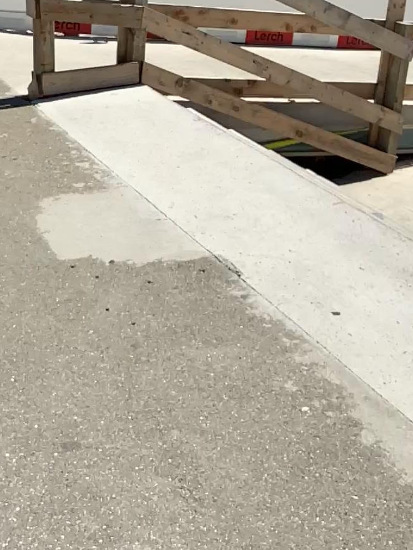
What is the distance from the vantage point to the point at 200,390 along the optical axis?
8.73 feet

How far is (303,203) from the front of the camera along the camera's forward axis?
12.8ft

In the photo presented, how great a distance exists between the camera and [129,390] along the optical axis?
8.73ft

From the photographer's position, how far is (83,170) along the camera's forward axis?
4.29m

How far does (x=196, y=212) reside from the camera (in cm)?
381

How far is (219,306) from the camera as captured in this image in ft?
10.2

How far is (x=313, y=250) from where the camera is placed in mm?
3483

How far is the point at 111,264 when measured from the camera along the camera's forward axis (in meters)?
3.40

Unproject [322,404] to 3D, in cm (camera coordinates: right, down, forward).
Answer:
(29, 33, 259)

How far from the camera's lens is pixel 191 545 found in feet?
6.90
